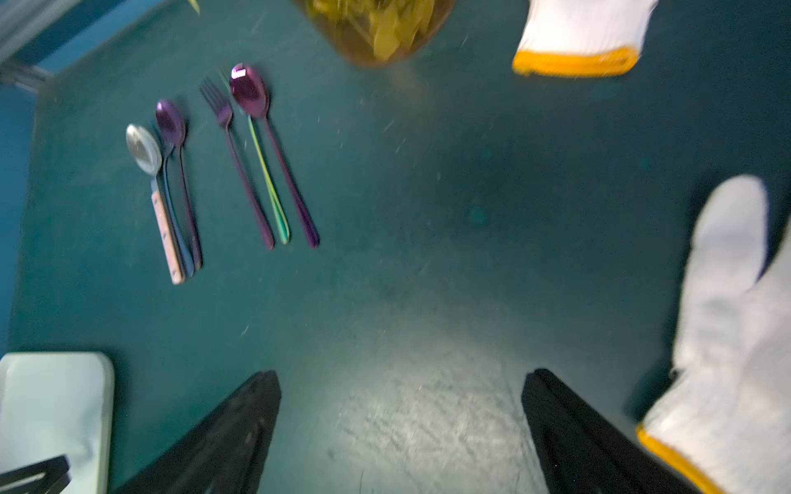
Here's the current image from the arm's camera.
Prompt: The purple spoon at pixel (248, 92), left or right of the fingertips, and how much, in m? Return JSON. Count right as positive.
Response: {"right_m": -0.167}

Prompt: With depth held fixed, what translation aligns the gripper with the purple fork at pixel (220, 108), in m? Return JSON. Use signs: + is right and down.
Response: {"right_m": -0.221, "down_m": -0.070}

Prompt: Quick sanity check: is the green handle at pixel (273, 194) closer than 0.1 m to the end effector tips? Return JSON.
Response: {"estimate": false}

